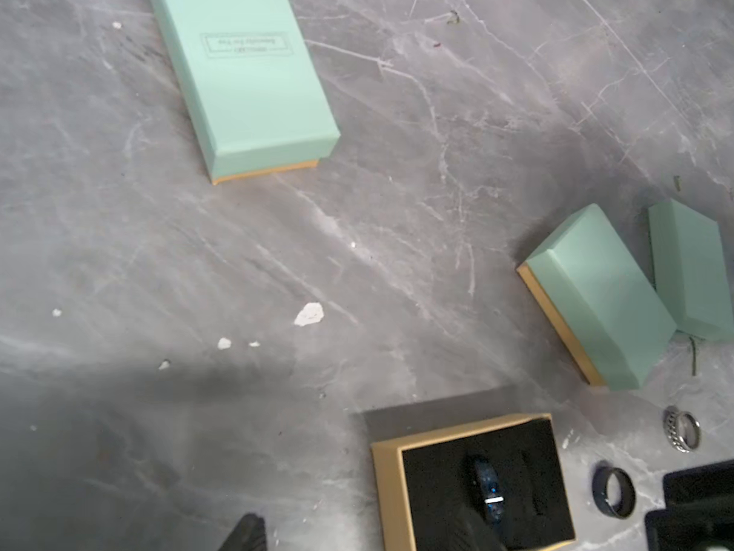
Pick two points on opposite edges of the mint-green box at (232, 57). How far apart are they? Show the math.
Actual size: about 5.2 cm
Endpoints: (177, 76), (301, 34)
Size in the image = sqrt((301 - 177)^2 + (76 - 34)^2) = 131 px
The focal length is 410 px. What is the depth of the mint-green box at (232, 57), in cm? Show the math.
Depth = focal length * actual size / size in the image = 410 * 5.2 / 131 = 16.3 cm
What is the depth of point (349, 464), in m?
0.163
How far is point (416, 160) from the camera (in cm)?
21.4
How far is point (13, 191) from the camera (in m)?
0.140
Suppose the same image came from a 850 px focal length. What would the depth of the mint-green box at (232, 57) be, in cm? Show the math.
Depth = focal length * actual size / size in the image = 850 * 5.2 / 131 = 33.7 cm
